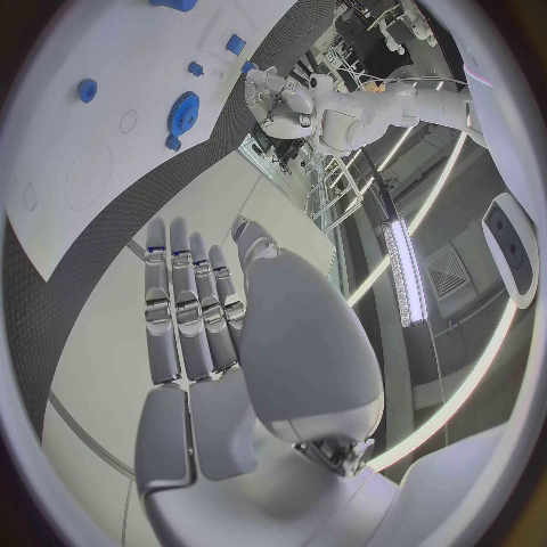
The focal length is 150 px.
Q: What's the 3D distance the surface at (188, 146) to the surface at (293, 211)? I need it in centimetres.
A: 97.1 centimetres
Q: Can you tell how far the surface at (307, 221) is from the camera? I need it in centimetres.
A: 119.9 centimetres
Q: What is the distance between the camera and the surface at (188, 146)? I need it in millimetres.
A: 265 millimetres
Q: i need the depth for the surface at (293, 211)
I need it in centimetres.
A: 114.8 centimetres
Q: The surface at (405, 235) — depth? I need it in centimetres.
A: 49.2 centimetres
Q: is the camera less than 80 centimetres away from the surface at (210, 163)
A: yep
